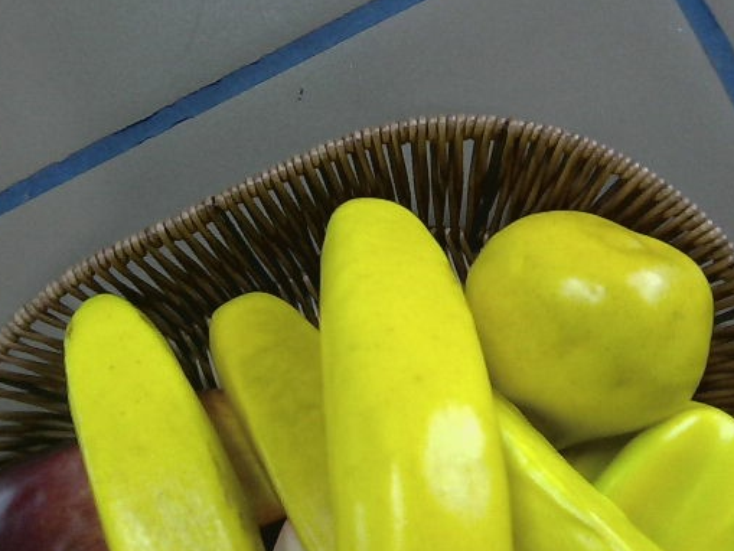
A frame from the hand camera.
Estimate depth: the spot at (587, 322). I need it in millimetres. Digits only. 189
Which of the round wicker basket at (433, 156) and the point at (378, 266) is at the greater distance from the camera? round wicker basket at (433, 156)
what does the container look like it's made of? brown woven wicker
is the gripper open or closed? can't tell, no clear gripper in view
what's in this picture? A woven basket holding several yellow fruits and a dark red item, on a grey surface with blue stripes.
